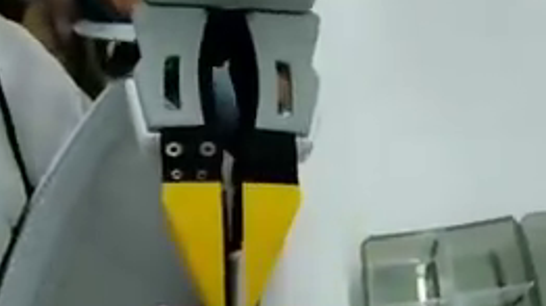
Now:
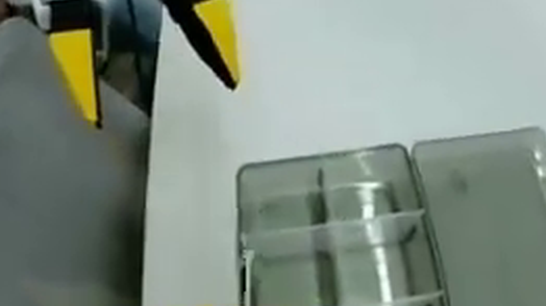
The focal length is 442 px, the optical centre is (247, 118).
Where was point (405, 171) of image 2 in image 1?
[515, 244]
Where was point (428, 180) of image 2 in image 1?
[535, 252]
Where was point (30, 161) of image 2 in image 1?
[145, 227]
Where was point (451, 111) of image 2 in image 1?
out of view
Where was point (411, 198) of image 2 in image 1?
[519, 270]
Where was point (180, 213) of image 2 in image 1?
[293, 280]
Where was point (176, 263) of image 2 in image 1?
out of view
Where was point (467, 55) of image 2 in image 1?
out of view
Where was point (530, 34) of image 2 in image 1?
out of view
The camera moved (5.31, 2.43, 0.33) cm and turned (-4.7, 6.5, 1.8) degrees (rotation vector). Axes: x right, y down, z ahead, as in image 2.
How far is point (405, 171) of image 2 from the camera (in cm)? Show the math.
Same point in image 1: (515, 244)
Lens distortion: too large to triangulate
Depth ≈ 28.2 cm
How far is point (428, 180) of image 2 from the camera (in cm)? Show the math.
Same point in image 1: (535, 252)
Lens distortion: too large to triangulate
Depth ≈ 27.9 cm
